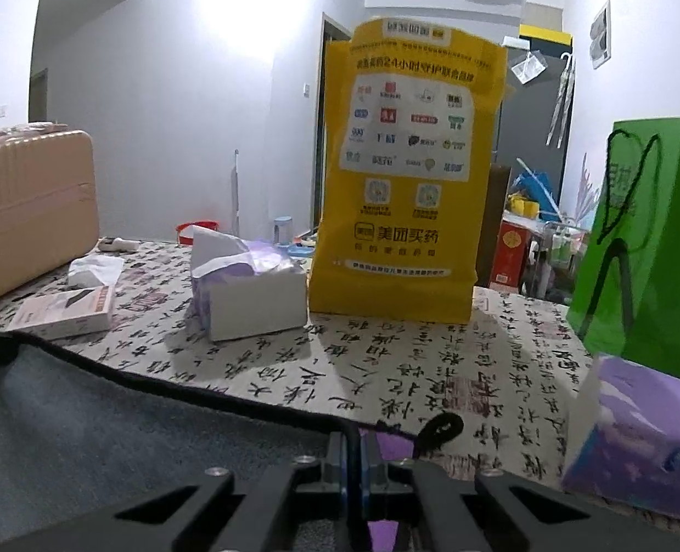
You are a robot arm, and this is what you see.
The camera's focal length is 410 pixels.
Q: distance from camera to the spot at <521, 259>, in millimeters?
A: It's about 1699 mm away.
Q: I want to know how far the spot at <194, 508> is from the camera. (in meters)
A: The spot at <194, 508> sits about 0.064 m away.
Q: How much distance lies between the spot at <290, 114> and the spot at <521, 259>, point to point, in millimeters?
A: I get 2006 mm.
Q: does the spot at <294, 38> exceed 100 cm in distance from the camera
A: Yes.
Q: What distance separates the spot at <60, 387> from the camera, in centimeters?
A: 27.1 cm from the camera.
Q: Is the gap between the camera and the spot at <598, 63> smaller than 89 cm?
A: No.
